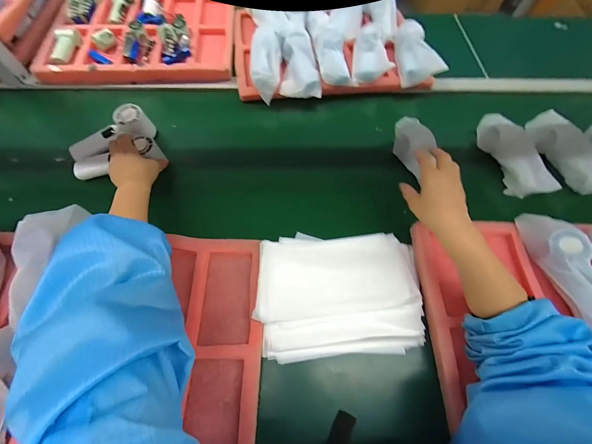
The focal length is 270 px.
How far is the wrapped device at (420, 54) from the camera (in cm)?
65.3
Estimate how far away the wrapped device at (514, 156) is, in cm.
55.0
